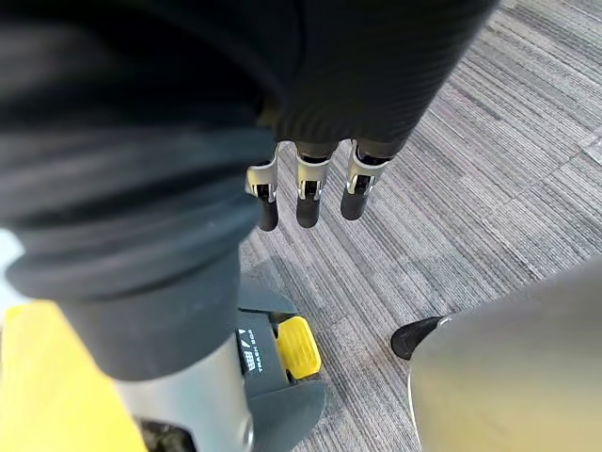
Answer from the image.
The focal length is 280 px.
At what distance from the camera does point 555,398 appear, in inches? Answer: Around 3.6 inches.
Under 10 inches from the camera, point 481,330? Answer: yes
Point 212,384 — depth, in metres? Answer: 0.069 metres, roughly.
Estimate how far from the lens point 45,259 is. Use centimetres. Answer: 4.6 centimetres, roughly.
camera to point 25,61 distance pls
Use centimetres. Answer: About 3.6 centimetres from the camera.
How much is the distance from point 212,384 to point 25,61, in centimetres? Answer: About 6.9 centimetres apart.
